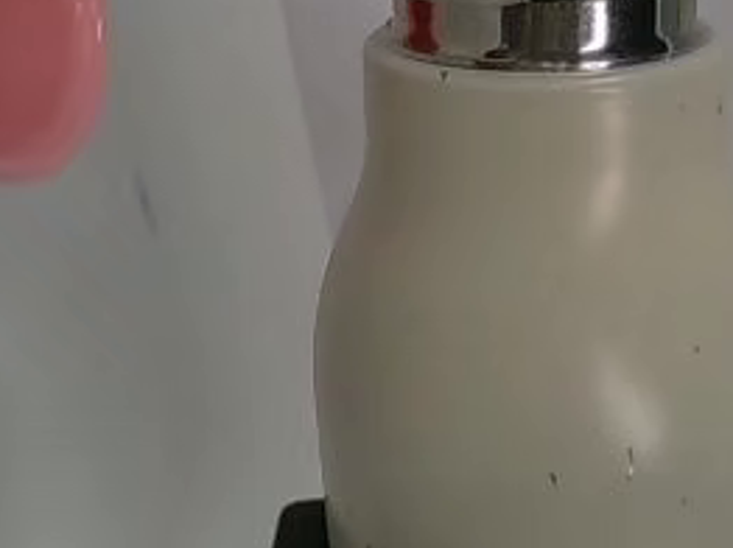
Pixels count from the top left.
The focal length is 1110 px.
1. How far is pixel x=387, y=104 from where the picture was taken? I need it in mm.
138 mm, roughly.
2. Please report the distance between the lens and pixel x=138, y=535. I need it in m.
I'd say 0.320 m.
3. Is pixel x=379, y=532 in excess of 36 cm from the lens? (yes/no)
no
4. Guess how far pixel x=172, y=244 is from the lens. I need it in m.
That's 0.372 m.
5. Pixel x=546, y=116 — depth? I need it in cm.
Maybe 12.7 cm.
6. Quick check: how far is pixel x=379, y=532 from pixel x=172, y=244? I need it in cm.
About 23.5 cm, straight-line.
